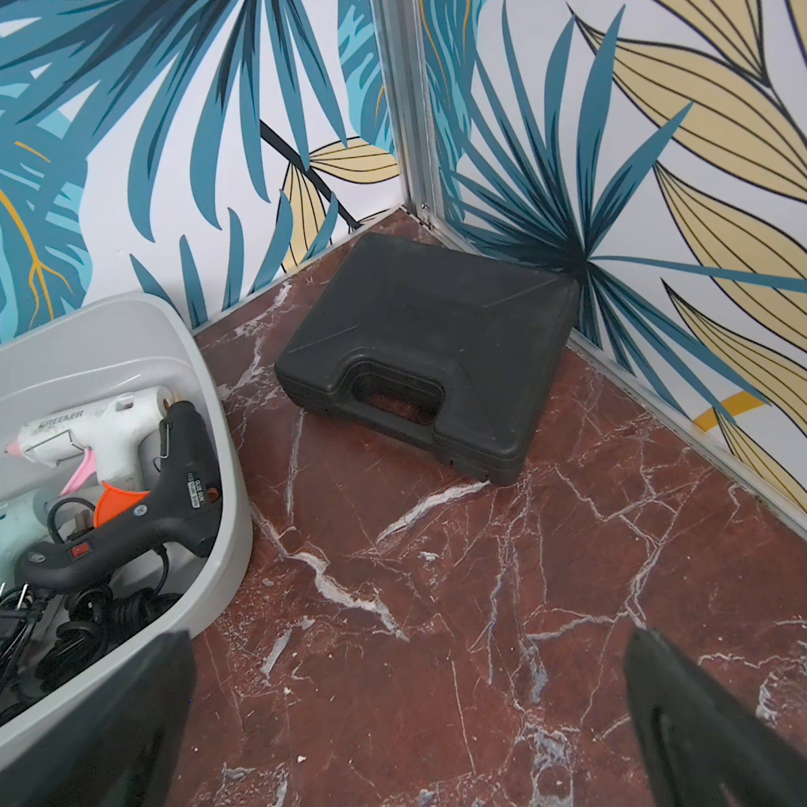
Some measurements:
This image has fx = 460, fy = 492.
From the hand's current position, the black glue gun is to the left.
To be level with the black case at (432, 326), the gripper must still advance 32.5 centimetres.
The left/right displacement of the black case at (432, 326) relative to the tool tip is 2.1 centimetres right.
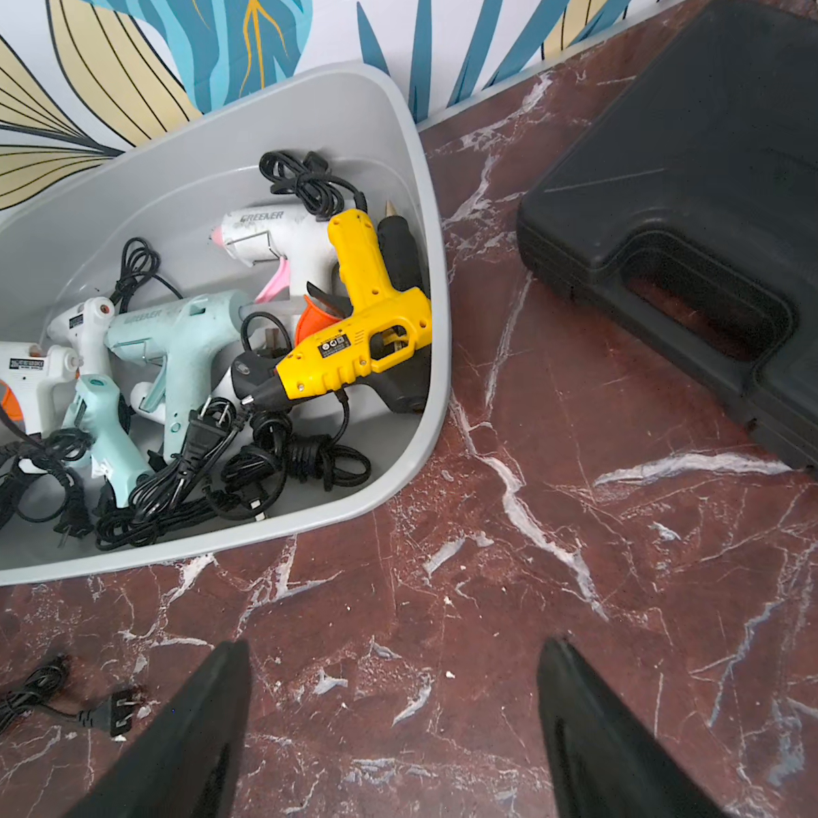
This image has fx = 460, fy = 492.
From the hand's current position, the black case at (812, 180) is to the right.
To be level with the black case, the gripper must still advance 19.9 centimetres.
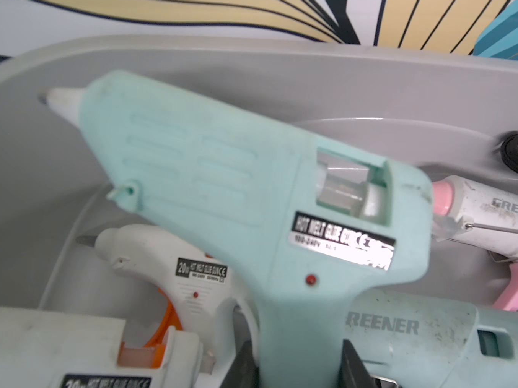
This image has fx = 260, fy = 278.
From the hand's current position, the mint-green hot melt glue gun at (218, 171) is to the left.
